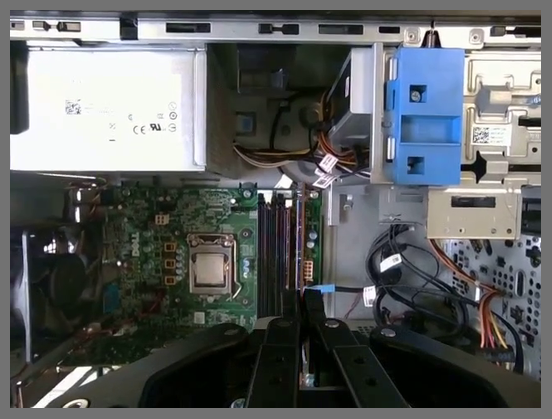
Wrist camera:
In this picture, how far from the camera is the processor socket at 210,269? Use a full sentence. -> In this image, the depth of the processor socket at 210,269 is roughly 355 millimeters.
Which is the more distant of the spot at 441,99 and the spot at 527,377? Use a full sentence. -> Given the spot at 441,99 and the spot at 527,377, the farther one from the lens is the spot at 441,99.
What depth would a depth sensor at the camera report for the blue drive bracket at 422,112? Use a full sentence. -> In this image, the depth of the blue drive bracket at 422,112 is roughly 196 millimeters.
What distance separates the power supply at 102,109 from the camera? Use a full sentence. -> Seen from the camera, the power supply at 102,109 lies at a depth of 210 millimeters.
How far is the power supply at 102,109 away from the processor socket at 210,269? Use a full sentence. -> Taking depth into account, the power supply at 102,109 and the processor socket at 210,269 are 199 millimeters apart.
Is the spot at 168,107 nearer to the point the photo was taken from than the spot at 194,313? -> Yep.
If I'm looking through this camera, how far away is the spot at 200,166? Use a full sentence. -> The range from the camera to the spot at 200,166 is 212 millimeters.
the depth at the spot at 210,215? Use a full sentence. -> The spot at 210,215 lies at roughly 357 millimeters from the camera.
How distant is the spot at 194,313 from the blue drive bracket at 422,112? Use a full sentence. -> The distance separating the blue drive bracket at 422,112 and the spot at 194,313 is roughly 300 millimeters.
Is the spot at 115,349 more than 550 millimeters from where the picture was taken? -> Nope.
